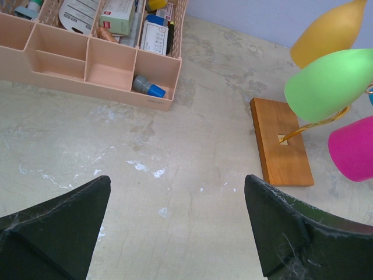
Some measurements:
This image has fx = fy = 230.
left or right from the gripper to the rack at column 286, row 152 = right
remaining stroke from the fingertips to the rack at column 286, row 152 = 0.243 meters
